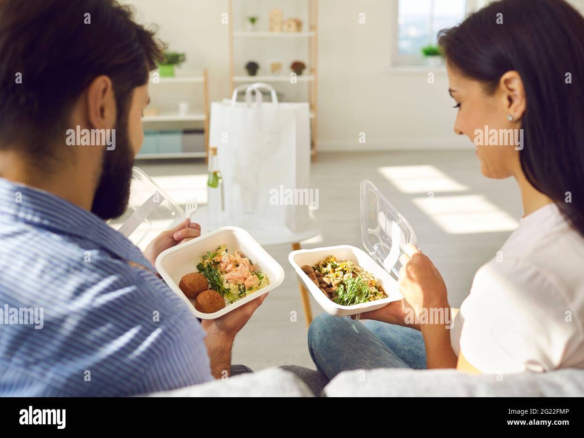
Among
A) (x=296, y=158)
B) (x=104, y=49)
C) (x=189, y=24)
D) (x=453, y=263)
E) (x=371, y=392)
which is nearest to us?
(x=371, y=392)

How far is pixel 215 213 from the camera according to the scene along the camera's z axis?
211 cm

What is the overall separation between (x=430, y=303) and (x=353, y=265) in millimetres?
261

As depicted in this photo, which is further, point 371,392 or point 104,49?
point 104,49

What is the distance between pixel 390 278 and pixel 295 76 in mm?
2853

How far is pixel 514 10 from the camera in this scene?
0.85 meters

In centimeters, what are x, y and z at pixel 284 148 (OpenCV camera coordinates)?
(-3, -27, 206)

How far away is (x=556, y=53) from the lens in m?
0.81

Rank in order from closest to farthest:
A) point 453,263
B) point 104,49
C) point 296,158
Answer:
1. point 104,49
2. point 296,158
3. point 453,263

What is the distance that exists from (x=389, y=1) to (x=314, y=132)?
4.44 feet

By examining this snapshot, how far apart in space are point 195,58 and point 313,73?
106 cm

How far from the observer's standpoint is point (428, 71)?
203 inches

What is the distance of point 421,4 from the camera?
16.9 ft

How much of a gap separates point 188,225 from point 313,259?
0.34 m

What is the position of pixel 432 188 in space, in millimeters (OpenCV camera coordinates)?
(1042, -226, 4078)

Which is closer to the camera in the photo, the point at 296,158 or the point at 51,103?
the point at 51,103

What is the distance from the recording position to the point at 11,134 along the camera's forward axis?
0.74 metres

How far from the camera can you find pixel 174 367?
0.69 meters

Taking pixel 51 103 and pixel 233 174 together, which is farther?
pixel 233 174

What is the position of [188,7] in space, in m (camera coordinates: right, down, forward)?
(-0.90, -1.83, 4.75)

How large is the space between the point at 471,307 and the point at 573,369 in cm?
18

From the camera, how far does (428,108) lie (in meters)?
5.27

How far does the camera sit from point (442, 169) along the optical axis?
457 centimetres
